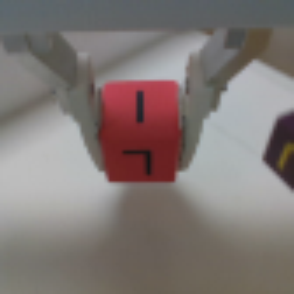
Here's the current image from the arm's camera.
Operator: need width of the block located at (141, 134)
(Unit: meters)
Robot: 0.037 meters
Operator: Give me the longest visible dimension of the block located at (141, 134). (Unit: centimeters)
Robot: 5.2 centimeters
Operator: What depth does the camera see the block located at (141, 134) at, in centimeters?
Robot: 17.4 centimeters
